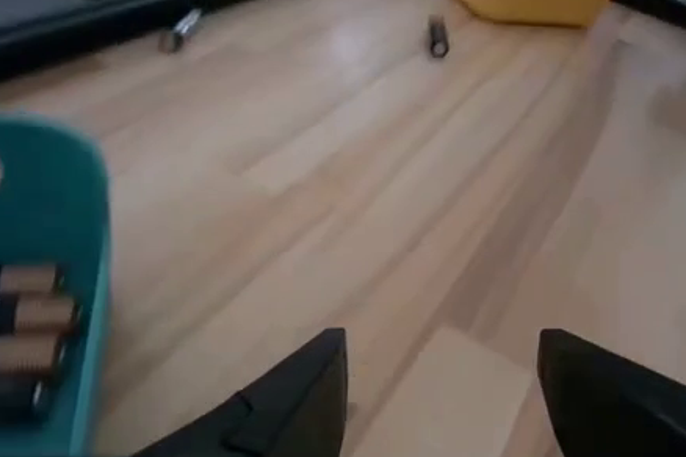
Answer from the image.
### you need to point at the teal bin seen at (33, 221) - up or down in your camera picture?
Shift up.

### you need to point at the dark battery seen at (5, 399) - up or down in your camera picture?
Shift down.

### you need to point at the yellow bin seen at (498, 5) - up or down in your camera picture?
Shift up.

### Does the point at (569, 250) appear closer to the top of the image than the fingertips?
Yes.

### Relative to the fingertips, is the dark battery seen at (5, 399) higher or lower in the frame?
The dark battery seen at (5, 399) is lower in the frame.

